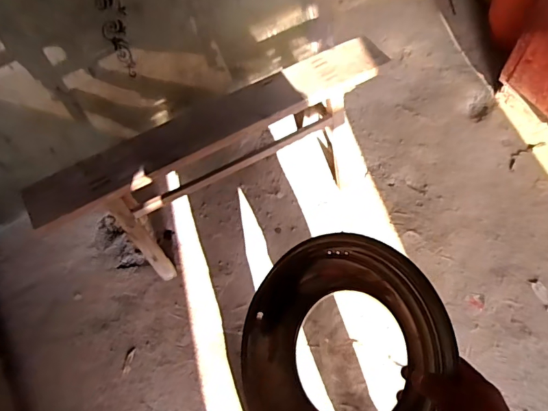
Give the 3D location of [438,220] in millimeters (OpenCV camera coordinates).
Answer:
(588, 55, 1508)

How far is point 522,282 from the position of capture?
4.493 ft

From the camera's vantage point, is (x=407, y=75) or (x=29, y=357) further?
(x=407, y=75)

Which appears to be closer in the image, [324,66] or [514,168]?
[324,66]

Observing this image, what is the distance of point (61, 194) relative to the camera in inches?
45.11

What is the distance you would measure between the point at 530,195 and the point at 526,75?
44.6 centimetres

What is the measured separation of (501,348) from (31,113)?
173.6 cm

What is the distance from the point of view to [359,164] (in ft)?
5.488

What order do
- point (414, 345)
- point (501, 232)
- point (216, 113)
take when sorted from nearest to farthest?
1. point (414, 345)
2. point (216, 113)
3. point (501, 232)

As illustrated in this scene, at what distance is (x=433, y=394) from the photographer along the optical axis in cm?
42.3

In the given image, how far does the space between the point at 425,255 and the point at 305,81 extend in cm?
72.3

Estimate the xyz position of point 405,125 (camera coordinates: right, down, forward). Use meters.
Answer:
(0.535, -0.328, 1.722)

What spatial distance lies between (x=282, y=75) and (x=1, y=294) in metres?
1.365

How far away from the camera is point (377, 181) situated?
5.350 feet

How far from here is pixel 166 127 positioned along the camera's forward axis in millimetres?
1186

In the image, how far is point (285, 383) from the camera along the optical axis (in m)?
0.542

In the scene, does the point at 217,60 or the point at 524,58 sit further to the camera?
the point at 217,60

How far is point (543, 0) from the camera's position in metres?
1.341

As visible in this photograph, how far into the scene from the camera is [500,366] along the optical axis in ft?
4.148

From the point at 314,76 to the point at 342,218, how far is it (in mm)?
545

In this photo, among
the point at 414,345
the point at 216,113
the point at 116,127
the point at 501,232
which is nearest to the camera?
the point at 414,345

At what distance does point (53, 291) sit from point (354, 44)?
4.432 ft

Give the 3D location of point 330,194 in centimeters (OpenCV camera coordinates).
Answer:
(21.2, -4.2, 159.5)
